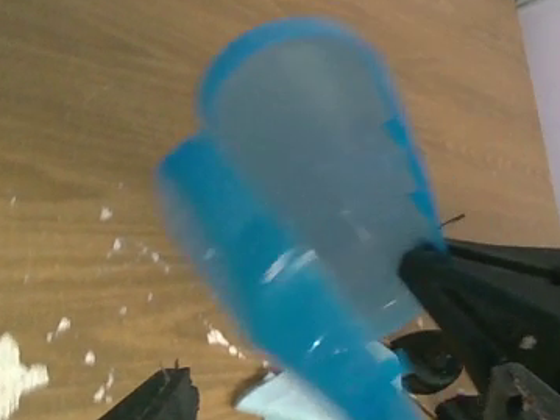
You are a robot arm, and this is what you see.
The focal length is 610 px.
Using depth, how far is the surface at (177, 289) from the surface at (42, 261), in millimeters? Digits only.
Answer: 66
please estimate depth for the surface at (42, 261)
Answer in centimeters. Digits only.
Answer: 26.2
